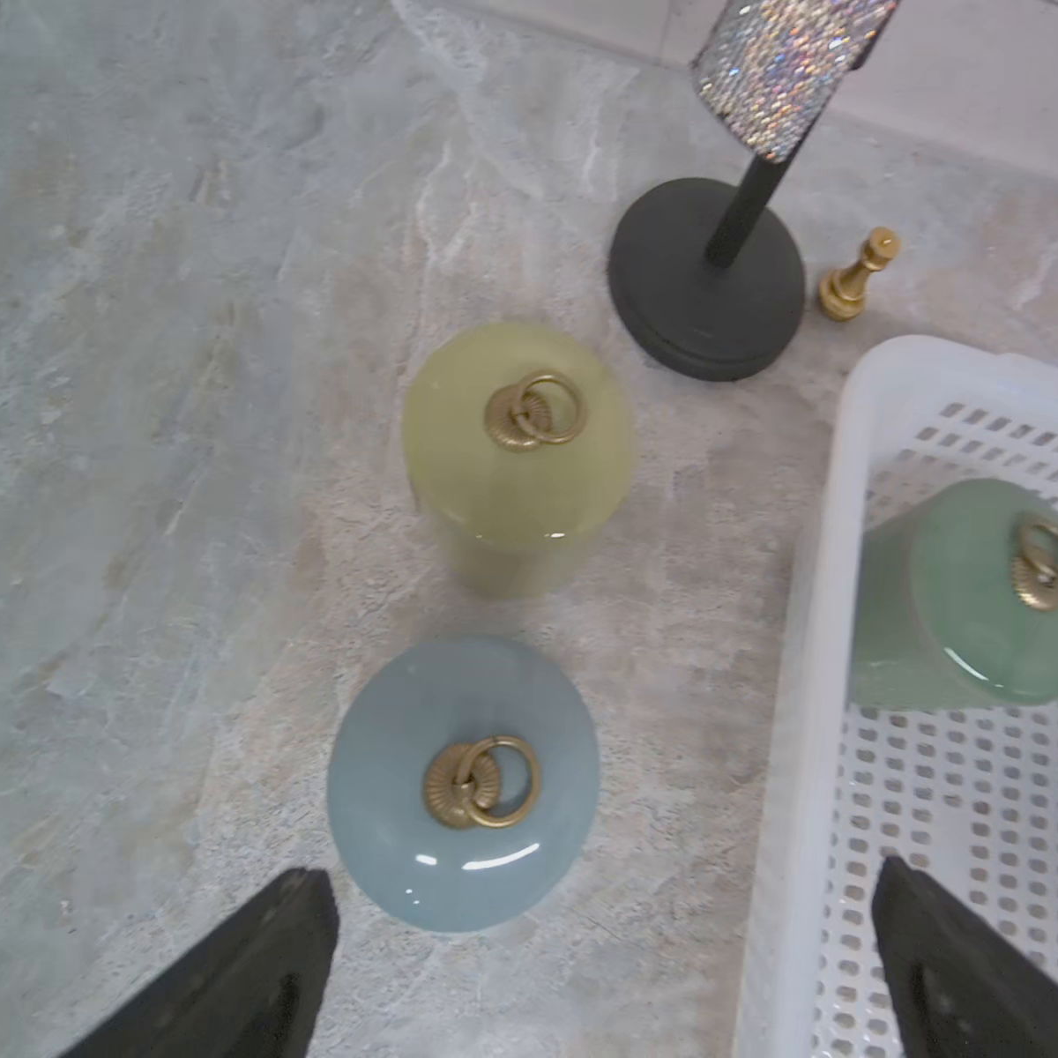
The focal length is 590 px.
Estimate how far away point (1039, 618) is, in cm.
21.2
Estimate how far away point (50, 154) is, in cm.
27.6
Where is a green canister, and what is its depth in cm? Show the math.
Pixel: (979, 589)
Opposite edges: (976, 480), (976, 706)
Size in pixels = 706 - 480 = 226 px
Physical size ~ 7.8 cm
Distance from the camera = focal length * physical size / size in pixels = 590 * 7.8 / 226 = 20.4 cm
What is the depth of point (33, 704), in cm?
22.7
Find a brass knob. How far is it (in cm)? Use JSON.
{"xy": [845, 280], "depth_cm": 32.7}
